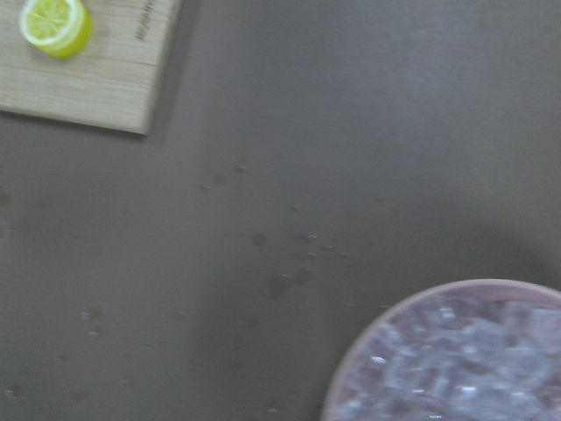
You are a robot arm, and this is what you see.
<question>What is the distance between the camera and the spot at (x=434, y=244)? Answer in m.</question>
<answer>0.344</answer>
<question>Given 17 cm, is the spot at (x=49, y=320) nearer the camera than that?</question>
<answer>nope</answer>
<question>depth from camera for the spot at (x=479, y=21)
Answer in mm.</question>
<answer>362</answer>
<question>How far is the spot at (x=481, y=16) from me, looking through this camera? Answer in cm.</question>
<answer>36.2</answer>
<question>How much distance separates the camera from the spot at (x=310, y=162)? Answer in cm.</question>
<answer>36.6</answer>
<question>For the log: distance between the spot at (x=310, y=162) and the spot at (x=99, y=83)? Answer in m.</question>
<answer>0.225</answer>
